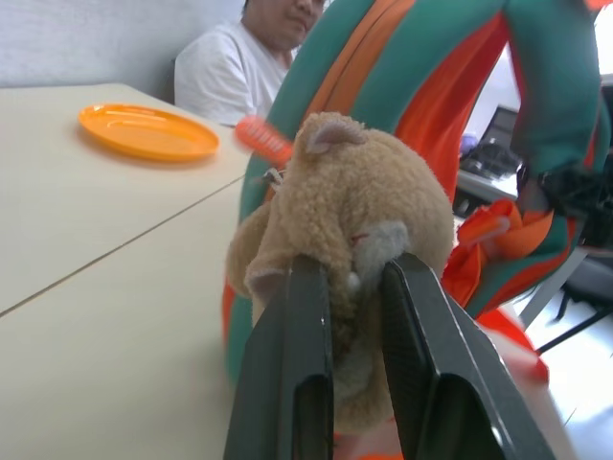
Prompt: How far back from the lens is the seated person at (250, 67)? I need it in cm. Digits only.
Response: 96

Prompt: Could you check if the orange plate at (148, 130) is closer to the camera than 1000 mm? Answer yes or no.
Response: yes

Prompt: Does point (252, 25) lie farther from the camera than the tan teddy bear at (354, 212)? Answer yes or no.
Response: yes

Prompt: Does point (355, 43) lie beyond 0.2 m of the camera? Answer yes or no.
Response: no

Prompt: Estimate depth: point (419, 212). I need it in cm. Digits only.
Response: 9

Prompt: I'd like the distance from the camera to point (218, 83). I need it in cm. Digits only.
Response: 88

